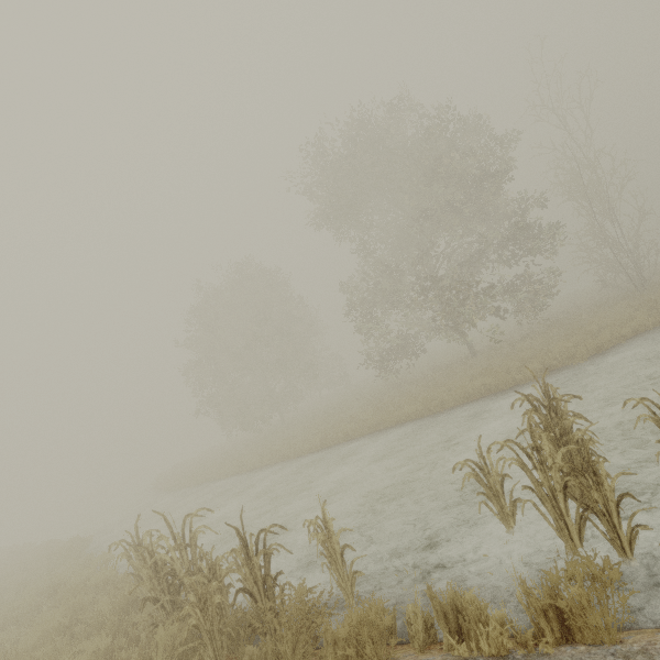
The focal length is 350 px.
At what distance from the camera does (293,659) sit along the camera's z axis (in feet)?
11.9

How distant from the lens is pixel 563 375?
1178 cm

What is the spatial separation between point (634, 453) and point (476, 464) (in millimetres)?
3085

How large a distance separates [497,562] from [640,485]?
2.47 meters

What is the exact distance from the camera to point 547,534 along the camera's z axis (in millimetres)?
4851

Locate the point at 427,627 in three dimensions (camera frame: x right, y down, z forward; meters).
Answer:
(1.05, 3.22, 3.76)

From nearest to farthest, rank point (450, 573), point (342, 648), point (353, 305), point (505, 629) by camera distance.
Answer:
point (505, 629), point (342, 648), point (450, 573), point (353, 305)

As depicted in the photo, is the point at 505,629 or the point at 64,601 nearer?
the point at 505,629

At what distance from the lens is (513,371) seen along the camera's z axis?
1399 cm

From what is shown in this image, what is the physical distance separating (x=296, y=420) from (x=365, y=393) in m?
6.79

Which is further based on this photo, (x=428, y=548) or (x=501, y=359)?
(x=501, y=359)

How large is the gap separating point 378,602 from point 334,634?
26.7 inches

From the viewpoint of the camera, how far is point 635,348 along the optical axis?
11.4 metres

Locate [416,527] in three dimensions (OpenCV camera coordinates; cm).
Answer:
(161, 367, 649)

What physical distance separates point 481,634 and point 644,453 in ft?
15.8

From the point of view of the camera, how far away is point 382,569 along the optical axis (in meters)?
5.62

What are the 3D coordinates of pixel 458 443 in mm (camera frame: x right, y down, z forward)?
(3647, 3247, 9939)

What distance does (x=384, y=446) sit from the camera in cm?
1288

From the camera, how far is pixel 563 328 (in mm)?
17699

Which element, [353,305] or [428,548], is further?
[353,305]

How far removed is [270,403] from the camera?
3464cm

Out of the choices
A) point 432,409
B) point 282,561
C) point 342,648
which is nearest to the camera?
point 342,648
